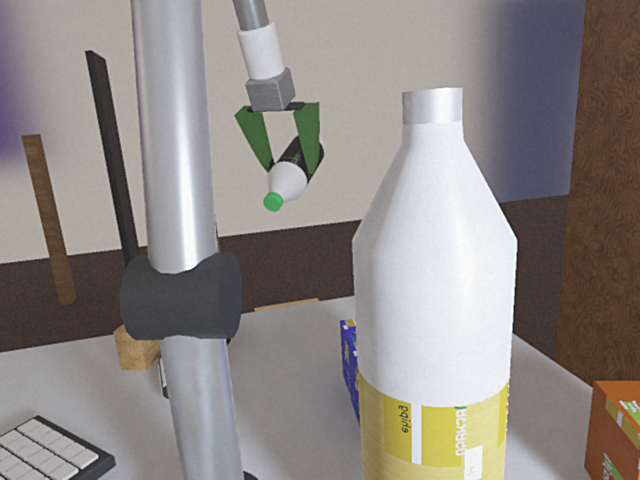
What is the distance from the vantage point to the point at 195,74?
0.27 meters

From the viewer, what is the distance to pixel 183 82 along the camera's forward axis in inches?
10.47

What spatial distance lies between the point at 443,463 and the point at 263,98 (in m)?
0.56

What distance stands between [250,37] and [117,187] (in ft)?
6.42

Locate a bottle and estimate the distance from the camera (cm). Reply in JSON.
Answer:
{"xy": [289, 175], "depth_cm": 73.5}

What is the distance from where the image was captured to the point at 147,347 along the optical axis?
589 millimetres

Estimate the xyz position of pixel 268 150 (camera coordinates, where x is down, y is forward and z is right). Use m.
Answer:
(-0.151, 0.775, -0.087)

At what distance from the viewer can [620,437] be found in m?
0.33

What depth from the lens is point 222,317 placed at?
26.9 cm

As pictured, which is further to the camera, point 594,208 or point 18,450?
point 594,208

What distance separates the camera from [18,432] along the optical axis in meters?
0.46

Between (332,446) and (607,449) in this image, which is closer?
(607,449)

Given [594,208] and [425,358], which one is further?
[594,208]

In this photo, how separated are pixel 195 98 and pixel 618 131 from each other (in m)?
0.72

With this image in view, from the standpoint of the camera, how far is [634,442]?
1.020 ft

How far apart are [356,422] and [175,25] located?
1.265ft

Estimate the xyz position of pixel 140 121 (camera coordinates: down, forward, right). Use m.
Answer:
(-0.070, 0.272, -0.106)

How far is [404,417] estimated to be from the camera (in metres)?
0.24
